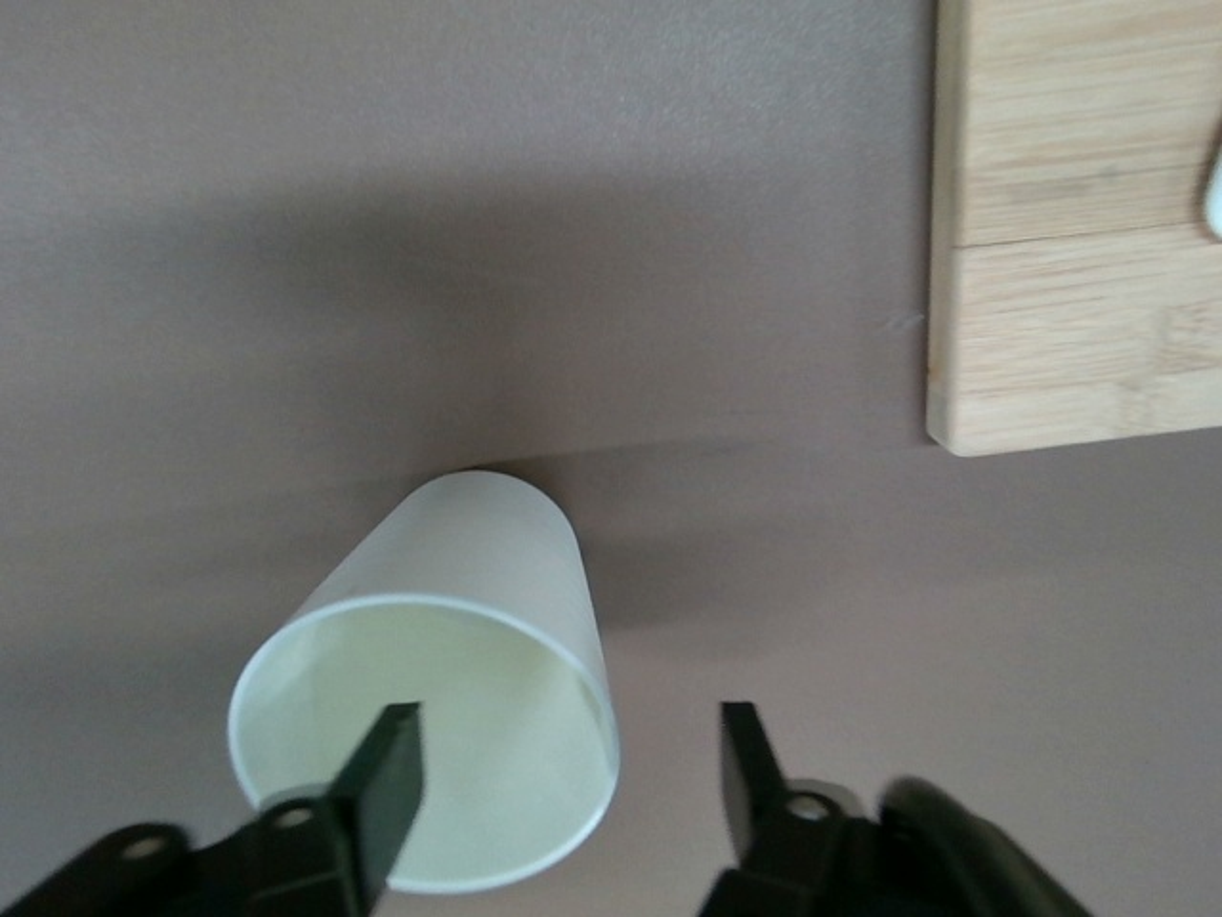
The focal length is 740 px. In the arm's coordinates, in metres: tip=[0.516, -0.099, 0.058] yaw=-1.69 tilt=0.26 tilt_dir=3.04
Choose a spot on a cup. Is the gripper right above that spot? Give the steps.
Cup: pixel (455, 572)
Where the gripper would land: (568, 708)
Offset right in the picture ≈ -0.020 m
Offset up in the picture ≈ 0.043 m
Picture right, in the arm's axes = (cos(yaw), sin(yaw)) = (cos(-1.69), sin(-1.69)) = (-0.119, -0.993)
Picture up, in the arm's axes = (-sin(yaw), cos(yaw)) = (0.993, -0.119)
Move = offset right × picture right + offset up × picture up = -0.020 × (-0.119, -0.993) + 0.043 × (0.993, -0.119) = (0.045, 0.015) m
New position = tip + move = (0.516, -0.099) + (0.045, 0.015) = (0.561, -0.084) m
Length of the move = √(0.045² + 0.015²) = 0.047 m
Lined up (within 0.02 m)? 0.047 ≥ 0.02, so no
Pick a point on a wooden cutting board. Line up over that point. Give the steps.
Wooden cutting board: pixel (1075, 281)
Where the gripper would land: (568, 708)
Offset right in the picture ≈ 0.124 m
Offset up in the picture ≈ 0.089 m
Picture right, in the arm's axes = (cos(yaw), sin(yaw)) = (cos(-1.69), sin(-1.69)) = (-0.119, -0.993)
Picture up, in the arm's axes = (-sin(yaw), cos(yaw)) = (0.993, -0.119)
Move = offset right × picture right + offset up × picture up = 0.124 × (-0.119, -0.993) + 0.089 × (0.993, -0.119) = (0.074, -0.134) m
New position = tip + move = (0.516, -0.099) + (0.074, -0.134) = (0.590, -0.233) m
Length of the move = √(0.074² + (-0.134)²) = 0.153 m
Already lined up (within 0.02 m)? 0.153 ≥ 0.02, so no
